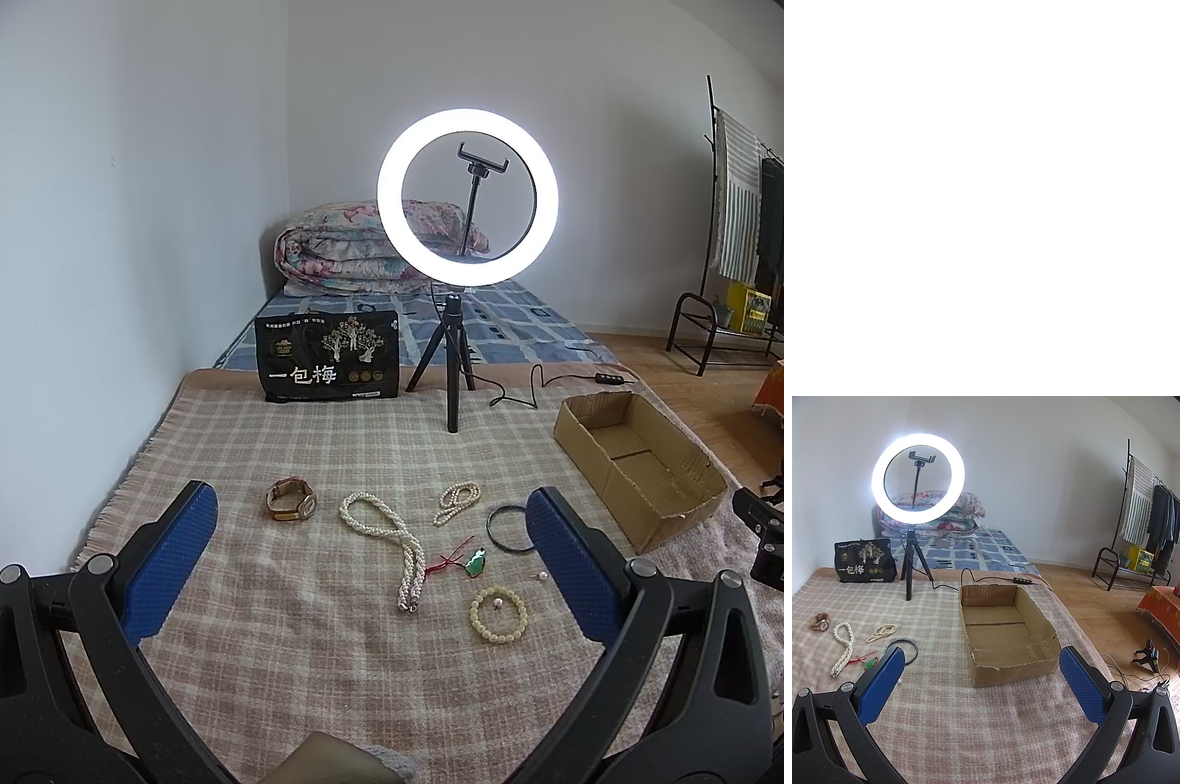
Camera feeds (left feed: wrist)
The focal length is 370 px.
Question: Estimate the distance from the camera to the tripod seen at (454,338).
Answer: 56.3 cm

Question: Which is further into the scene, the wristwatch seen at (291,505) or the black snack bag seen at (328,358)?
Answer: the black snack bag

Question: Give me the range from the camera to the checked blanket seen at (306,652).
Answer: 26.3 cm

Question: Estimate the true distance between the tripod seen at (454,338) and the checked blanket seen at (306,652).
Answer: 46.4 cm

